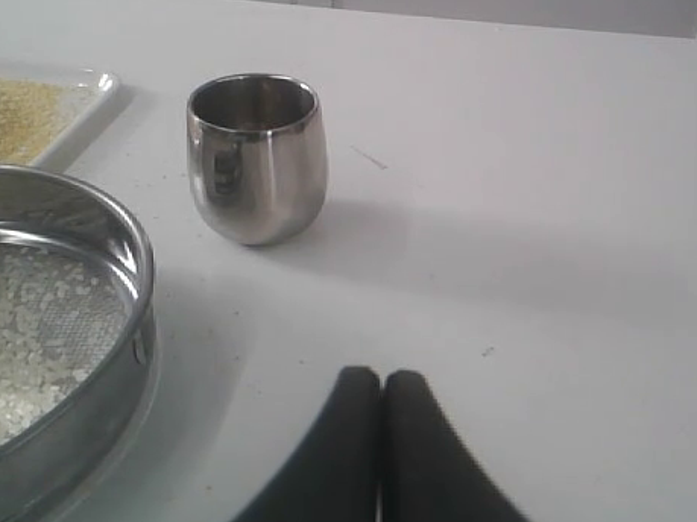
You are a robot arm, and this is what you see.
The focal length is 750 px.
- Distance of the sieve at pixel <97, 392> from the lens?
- 29.5 cm
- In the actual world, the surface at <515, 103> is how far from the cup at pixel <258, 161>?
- 27.6 cm
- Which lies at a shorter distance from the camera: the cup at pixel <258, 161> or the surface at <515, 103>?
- the cup at pixel <258, 161>
